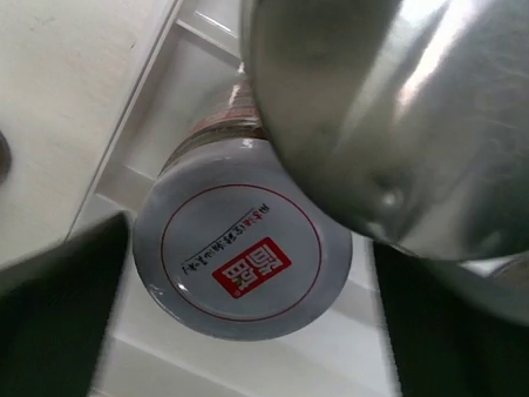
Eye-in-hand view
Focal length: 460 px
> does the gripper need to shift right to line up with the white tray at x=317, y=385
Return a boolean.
true
